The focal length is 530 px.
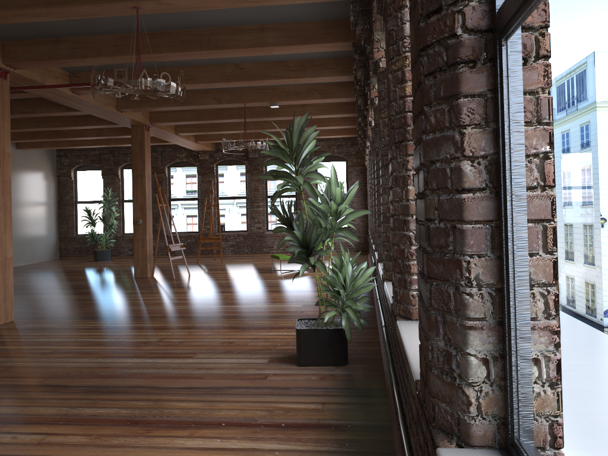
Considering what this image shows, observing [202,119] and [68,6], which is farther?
[202,119]

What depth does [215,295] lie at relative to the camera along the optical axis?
8.07 m

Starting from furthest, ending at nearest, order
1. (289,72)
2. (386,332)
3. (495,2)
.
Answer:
(289,72) → (386,332) → (495,2)

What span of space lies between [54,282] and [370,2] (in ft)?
28.4

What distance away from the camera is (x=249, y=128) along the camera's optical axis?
11.9 metres

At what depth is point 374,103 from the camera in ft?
20.3

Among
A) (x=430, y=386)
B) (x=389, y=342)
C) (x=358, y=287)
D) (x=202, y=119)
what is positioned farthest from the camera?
(x=202, y=119)

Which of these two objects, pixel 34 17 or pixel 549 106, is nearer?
pixel 549 106

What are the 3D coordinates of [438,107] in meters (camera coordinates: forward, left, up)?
(1.35, -0.35, 0.25)

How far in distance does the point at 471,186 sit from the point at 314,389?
2845 mm

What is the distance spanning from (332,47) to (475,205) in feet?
16.5

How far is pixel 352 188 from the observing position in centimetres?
405

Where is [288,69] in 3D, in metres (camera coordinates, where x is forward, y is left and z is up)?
(7.38, 0.21, 1.89)

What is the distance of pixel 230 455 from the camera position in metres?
2.76

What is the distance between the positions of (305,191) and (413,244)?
1246 centimetres

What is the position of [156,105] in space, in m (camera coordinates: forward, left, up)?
(5.08, 1.42, 0.94)

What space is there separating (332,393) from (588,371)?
9.94 feet

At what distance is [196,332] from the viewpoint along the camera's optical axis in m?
5.65

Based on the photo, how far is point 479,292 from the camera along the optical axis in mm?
1268

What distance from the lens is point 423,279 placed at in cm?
153

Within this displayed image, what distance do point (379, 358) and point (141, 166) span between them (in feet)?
25.0

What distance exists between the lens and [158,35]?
606cm

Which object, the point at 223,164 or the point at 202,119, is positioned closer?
the point at 202,119
